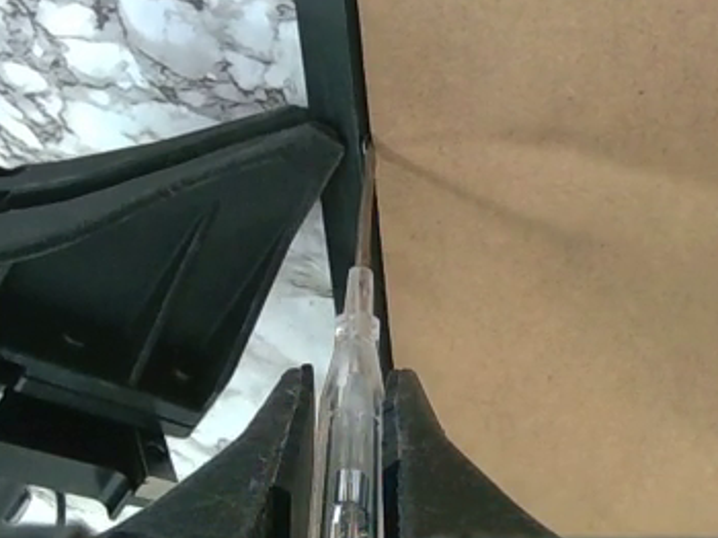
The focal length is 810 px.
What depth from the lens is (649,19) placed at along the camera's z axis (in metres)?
0.162

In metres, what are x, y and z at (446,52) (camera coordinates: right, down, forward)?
(0.020, -0.050, 0.188)

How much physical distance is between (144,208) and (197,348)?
0.041 metres

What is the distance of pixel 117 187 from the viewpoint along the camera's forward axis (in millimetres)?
195

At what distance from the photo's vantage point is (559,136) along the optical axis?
18.3cm

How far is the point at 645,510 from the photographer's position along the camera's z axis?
0.219 m

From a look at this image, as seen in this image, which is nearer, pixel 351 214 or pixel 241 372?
pixel 351 214

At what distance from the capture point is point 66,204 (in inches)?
7.64

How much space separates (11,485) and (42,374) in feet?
0.095

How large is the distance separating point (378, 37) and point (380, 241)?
0.184 ft

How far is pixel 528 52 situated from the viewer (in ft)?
0.583

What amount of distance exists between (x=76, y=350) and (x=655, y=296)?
0.138 meters

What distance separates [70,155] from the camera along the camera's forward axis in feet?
0.953

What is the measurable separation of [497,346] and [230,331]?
7.2cm

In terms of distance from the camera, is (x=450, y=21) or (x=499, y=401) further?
(x=499, y=401)

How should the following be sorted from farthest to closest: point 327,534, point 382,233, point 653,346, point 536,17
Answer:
1. point 382,233
2. point 653,346
3. point 536,17
4. point 327,534

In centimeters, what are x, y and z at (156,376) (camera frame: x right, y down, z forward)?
(-5.1, 2.7, 20.6)

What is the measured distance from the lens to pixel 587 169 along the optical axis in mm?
183

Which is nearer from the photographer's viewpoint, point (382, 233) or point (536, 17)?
point (536, 17)

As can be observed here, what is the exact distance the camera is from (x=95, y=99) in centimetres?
27.1

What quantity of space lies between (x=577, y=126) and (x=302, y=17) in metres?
0.073

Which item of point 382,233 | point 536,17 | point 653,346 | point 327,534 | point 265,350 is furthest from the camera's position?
point 265,350

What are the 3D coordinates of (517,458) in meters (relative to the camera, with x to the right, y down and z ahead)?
(0.047, 0.056, 0.235)
